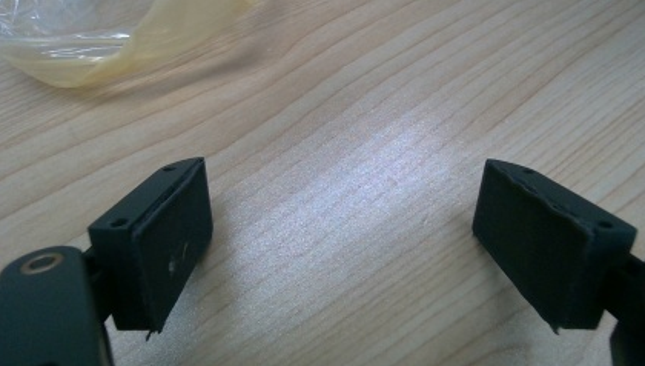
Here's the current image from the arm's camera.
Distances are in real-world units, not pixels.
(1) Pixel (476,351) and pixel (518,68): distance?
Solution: about 10.6 centimetres
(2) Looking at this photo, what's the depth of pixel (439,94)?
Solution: about 12.5 centimetres
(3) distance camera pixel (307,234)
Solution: about 10.2 centimetres
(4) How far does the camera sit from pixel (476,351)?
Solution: about 8.9 centimetres
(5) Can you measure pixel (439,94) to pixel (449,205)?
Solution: about 4.4 centimetres
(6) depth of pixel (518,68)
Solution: about 13.1 centimetres
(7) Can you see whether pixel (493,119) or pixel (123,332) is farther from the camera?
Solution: pixel (493,119)
